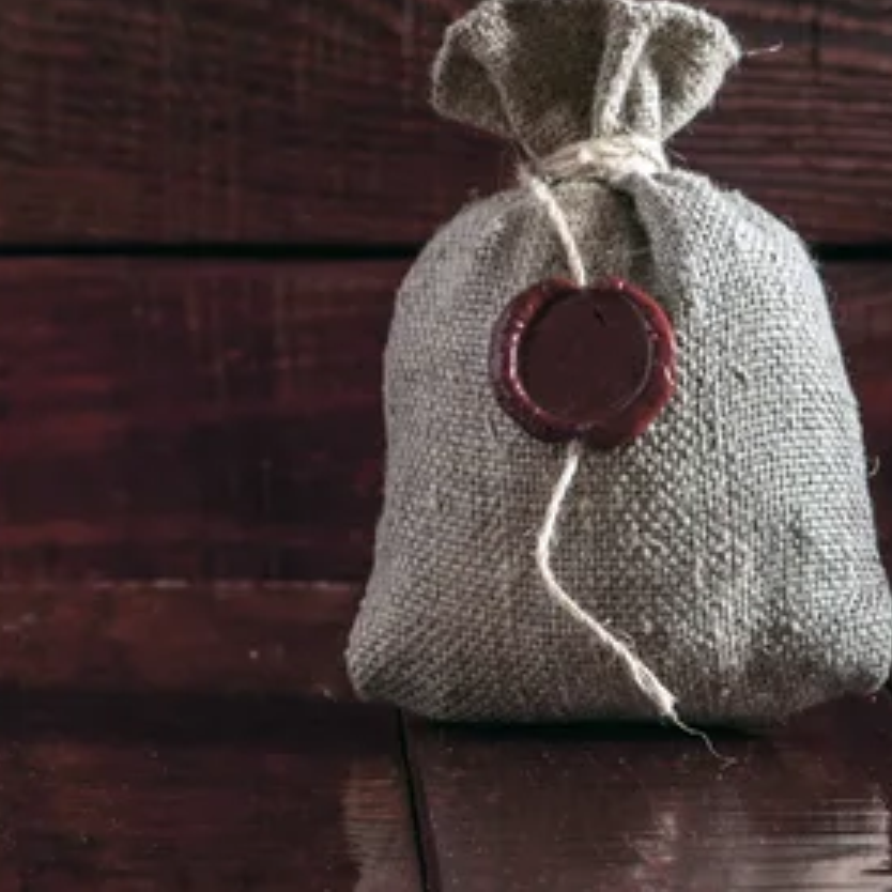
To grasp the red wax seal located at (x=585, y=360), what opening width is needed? roughly 1.3 in
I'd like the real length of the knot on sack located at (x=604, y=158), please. I'd guess 0.8 in.
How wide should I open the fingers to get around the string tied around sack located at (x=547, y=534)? Just about 0.1 in.
